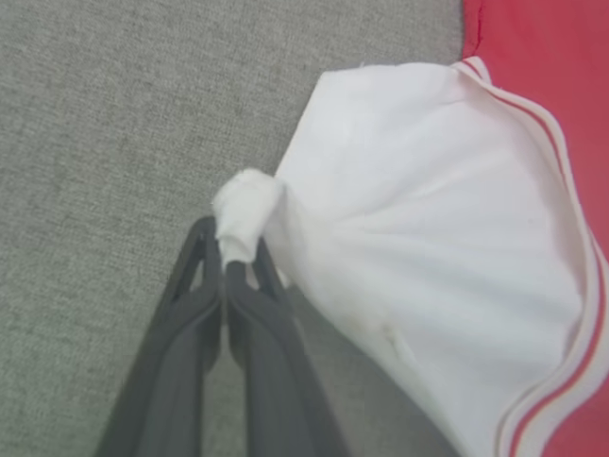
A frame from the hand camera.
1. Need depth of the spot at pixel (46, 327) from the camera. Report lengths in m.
0.120
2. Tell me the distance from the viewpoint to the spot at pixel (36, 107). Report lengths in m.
0.133
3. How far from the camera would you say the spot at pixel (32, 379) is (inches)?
4.6
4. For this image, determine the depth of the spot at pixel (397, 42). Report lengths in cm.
19.1
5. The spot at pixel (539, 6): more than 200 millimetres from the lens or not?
yep
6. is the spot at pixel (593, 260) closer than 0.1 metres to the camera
nope
